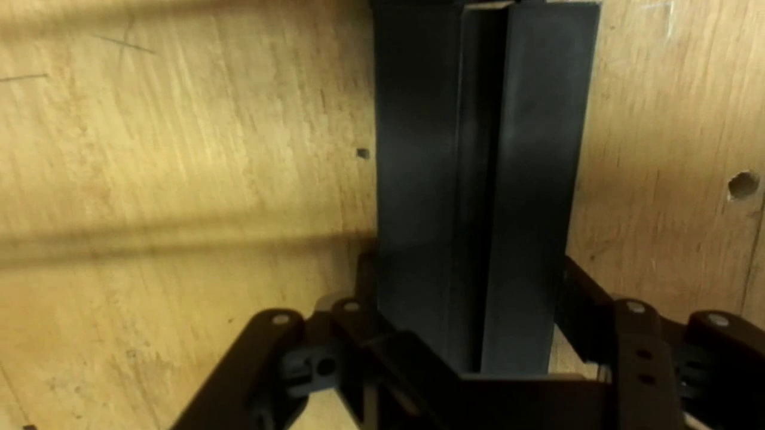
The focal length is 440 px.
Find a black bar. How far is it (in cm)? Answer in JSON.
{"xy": [553, 27], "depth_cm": 12.3}
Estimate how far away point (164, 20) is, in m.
0.139
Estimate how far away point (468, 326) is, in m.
0.166
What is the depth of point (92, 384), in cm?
19.1
